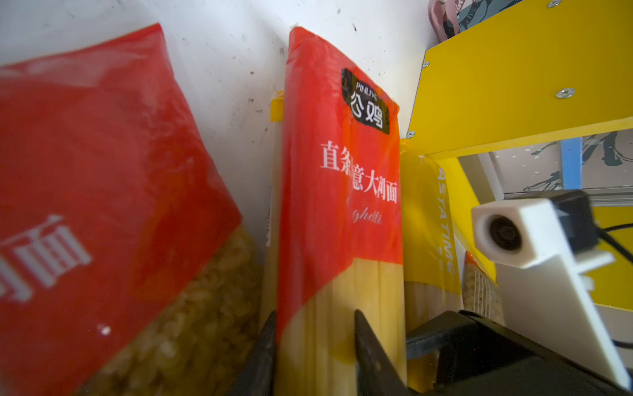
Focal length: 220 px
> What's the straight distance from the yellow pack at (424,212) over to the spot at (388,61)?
17.3 centimetres
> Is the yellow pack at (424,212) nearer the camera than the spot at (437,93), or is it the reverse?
the yellow pack at (424,212)
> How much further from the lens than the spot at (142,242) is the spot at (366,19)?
17.2 centimetres
